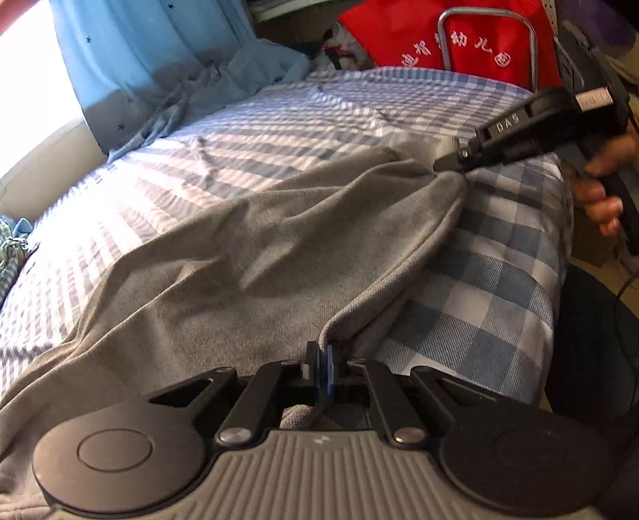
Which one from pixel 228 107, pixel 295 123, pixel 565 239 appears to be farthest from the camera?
pixel 228 107

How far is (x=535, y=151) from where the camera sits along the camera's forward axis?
17.3cm

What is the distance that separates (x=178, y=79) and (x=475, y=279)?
1.516m

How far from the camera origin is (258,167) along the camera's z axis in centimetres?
39.9

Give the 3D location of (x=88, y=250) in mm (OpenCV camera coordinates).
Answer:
(-389, -45, 376)

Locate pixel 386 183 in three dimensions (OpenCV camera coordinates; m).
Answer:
(0.047, -0.070, 0.209)

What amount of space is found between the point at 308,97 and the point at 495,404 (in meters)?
0.816

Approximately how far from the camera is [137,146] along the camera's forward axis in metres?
0.871

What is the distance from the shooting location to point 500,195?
9.59 inches

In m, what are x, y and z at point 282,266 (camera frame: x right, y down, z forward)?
(-0.026, -0.007, 0.185)

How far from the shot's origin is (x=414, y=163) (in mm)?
230

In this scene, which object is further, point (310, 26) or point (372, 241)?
point (310, 26)

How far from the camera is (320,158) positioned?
372 millimetres

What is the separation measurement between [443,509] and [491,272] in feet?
0.595

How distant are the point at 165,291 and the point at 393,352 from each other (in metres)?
0.144

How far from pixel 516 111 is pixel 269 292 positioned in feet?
0.709

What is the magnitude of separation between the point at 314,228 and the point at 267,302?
5.7 cm

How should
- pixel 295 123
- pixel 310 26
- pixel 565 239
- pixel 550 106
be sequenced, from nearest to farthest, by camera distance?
pixel 550 106 < pixel 565 239 < pixel 295 123 < pixel 310 26

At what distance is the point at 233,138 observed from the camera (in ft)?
1.809

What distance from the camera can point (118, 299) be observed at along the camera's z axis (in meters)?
0.174

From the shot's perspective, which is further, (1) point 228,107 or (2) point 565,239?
(1) point 228,107

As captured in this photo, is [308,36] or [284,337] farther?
[308,36]

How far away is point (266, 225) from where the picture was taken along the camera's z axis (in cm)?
19.5
